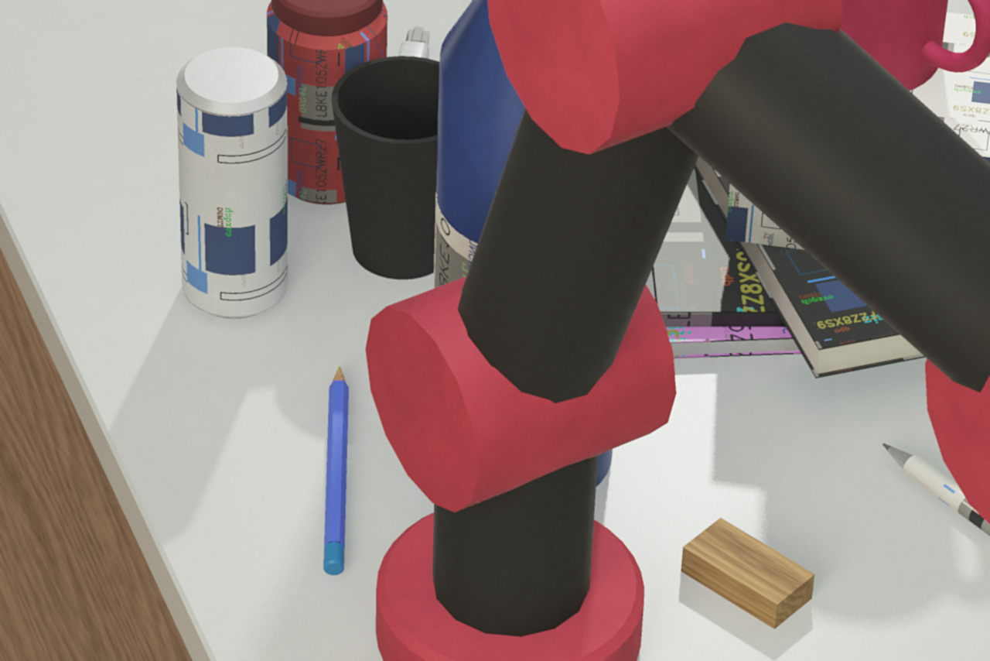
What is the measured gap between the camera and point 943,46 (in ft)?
6.48

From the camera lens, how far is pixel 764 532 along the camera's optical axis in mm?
1864

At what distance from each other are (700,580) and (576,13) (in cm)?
45.9

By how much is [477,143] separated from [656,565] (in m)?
0.23

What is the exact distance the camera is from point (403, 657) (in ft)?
5.78

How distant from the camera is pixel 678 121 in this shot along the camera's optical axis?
58.21 inches

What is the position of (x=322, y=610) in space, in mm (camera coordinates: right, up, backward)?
(-79, -128, -1815)

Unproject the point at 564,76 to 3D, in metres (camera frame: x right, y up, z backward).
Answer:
(0.026, 0.094, -1.469)

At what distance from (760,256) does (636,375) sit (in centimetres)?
30.7

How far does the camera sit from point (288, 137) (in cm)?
201.7

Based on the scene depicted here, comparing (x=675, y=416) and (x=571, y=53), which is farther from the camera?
(x=675, y=416)

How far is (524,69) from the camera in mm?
1495

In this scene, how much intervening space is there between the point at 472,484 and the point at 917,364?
37.4cm

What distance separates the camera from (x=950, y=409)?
1.53 m

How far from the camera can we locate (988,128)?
6.314 ft

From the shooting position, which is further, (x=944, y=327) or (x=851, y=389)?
(x=851, y=389)

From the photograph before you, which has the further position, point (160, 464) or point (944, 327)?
point (160, 464)
